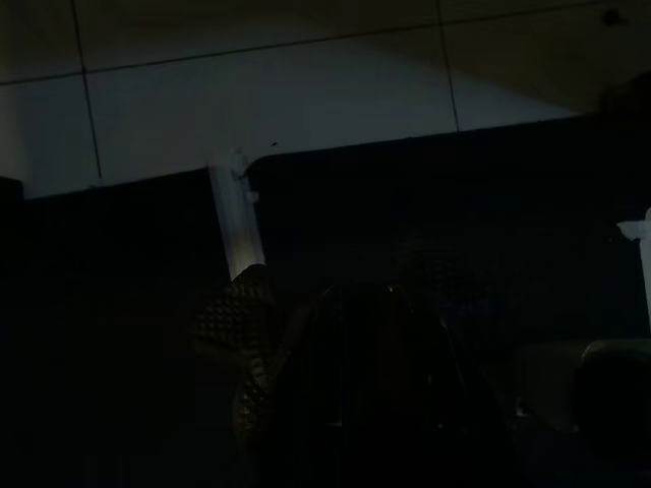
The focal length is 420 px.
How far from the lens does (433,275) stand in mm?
117

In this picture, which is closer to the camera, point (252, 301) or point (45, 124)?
point (252, 301)

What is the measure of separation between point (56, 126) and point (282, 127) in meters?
0.358

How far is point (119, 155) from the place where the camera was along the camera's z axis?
656 mm

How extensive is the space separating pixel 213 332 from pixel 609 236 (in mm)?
747

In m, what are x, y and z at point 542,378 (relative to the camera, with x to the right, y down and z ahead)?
(0.186, 0.118, 0.359)

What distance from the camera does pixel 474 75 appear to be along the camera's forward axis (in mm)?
674

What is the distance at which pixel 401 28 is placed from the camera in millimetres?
673

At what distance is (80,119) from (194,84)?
188mm

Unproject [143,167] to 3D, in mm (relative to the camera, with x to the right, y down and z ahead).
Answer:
(-291, -120, 656)

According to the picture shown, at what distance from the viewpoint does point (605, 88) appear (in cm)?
68.2

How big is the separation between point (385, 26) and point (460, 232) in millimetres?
354

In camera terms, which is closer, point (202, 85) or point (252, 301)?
point (252, 301)

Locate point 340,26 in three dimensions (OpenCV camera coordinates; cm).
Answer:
(1.9, -35.0, 67.0)

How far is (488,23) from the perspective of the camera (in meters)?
0.678

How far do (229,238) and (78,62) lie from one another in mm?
370

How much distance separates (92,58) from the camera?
2.161 feet

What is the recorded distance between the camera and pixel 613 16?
68.8cm

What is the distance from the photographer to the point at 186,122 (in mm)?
660

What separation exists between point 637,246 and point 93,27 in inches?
37.19

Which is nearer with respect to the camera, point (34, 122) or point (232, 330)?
point (232, 330)
